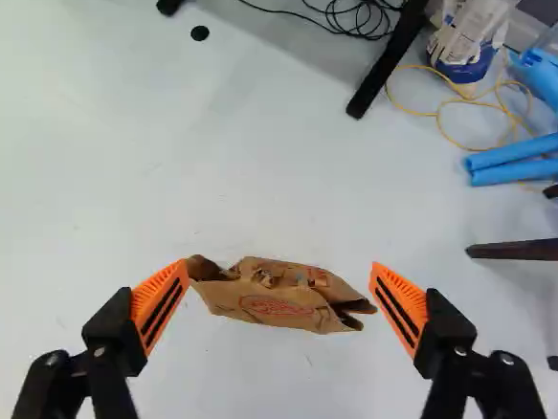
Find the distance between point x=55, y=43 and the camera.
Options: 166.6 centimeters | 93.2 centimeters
93.2 centimeters
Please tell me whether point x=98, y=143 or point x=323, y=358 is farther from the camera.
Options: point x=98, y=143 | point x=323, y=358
point x=98, y=143
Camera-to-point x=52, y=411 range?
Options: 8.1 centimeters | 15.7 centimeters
8.1 centimeters
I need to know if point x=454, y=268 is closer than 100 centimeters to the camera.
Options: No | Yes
Yes
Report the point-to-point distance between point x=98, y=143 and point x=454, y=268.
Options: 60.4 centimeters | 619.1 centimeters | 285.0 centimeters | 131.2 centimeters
131.2 centimeters
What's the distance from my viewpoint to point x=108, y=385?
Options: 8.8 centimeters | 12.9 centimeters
8.8 centimeters
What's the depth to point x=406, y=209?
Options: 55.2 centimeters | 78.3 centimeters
78.3 centimeters
